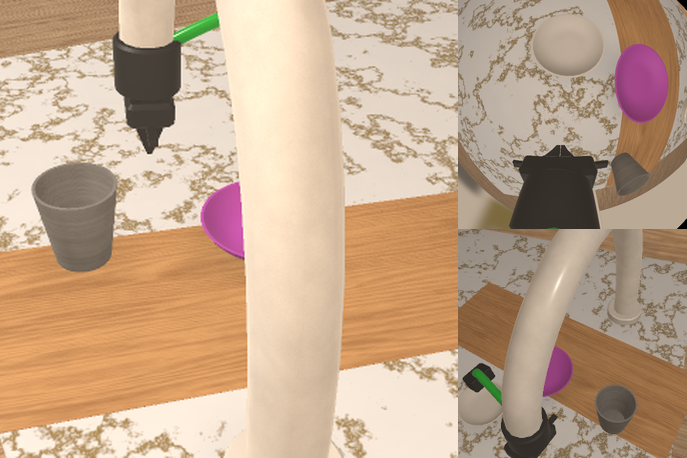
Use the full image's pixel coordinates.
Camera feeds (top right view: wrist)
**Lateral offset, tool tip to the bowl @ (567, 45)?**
1.2 centimeters to the right

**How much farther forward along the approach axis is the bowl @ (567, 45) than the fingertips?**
around 1.6 centimeters

